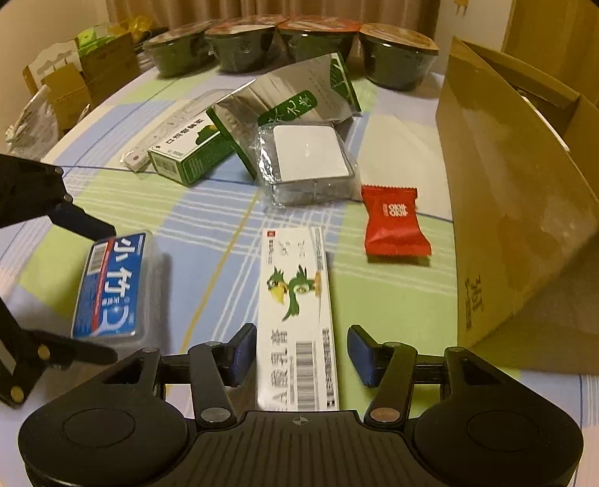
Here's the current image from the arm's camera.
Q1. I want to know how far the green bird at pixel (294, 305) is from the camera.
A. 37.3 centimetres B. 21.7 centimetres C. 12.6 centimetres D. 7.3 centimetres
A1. C. 12.6 centimetres

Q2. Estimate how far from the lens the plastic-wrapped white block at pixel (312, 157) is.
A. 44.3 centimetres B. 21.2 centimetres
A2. B. 21.2 centimetres

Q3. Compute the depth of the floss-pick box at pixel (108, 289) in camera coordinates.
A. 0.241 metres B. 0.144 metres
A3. B. 0.144 metres

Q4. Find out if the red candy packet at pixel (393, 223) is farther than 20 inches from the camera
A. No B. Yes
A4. A. No

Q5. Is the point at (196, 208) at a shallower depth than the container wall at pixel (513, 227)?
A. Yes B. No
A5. B. No

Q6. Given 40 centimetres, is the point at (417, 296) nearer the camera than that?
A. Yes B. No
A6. A. Yes

